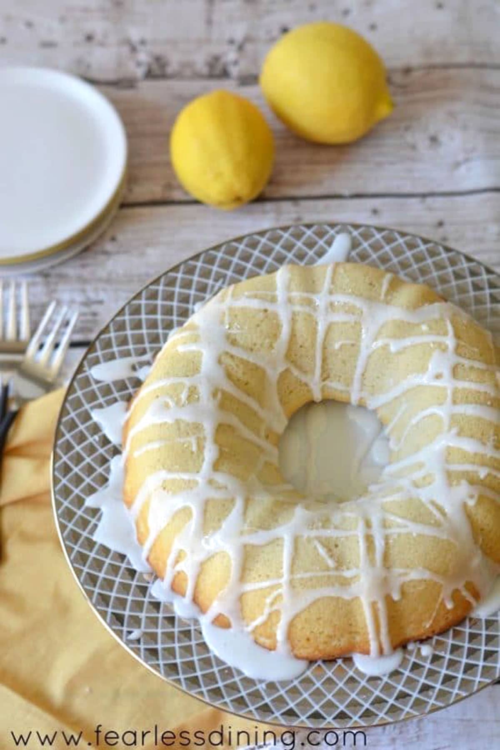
the yellow lemon at x=326, y=82 camera range = 30.1 inches
pixel x=456, y=596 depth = 24.5 inches
lens-to-fork tine at x=63, y=343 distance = 29.6 inches
camera-to-silver fork at x=48, y=352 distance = 29.4 inches
pixel x=346, y=89 camera range = 30.2 inches
